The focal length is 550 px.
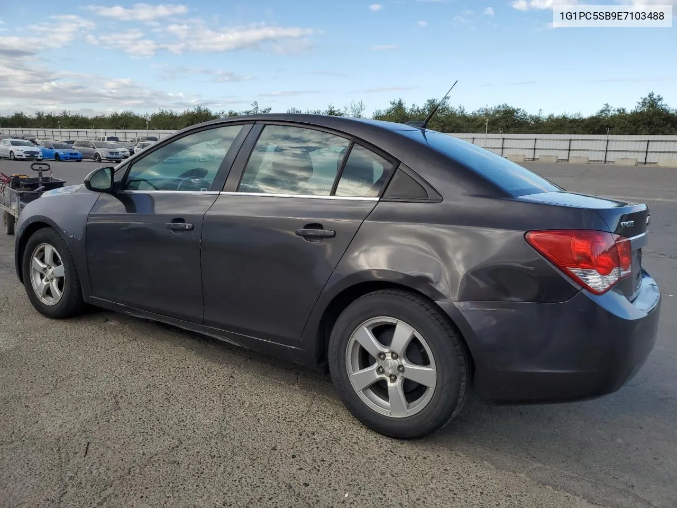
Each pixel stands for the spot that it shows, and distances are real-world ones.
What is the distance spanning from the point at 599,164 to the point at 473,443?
3547 cm

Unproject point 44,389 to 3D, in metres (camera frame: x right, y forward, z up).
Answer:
(-1.74, 3.27, -0.80)

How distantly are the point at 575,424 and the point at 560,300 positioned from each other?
1066 millimetres

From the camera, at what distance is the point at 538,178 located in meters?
3.55

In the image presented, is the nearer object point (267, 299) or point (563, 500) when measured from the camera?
point (563, 500)

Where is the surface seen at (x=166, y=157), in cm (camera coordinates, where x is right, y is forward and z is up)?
(-121, 389, 68)

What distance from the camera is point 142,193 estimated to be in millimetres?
3855

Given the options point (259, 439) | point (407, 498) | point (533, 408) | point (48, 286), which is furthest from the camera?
point (48, 286)

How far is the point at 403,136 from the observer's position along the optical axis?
3014 mm

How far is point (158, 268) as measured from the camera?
3607 mm

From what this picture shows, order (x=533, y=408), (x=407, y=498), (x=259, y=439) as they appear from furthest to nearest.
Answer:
1. (x=533, y=408)
2. (x=259, y=439)
3. (x=407, y=498)

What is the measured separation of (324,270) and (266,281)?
1.33 ft

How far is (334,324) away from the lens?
3.03 metres

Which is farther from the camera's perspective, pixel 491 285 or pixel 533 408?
pixel 533 408

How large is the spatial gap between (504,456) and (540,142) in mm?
43254

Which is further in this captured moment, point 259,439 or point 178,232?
point 178,232

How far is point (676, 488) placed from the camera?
8.05ft

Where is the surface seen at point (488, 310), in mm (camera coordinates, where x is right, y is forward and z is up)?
(673, 2482, -255)

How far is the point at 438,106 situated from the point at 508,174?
1106 millimetres

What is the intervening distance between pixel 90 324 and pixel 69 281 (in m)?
0.40

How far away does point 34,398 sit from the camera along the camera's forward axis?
3143 mm

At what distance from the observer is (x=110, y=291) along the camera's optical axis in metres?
3.96

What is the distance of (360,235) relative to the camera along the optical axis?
9.25ft
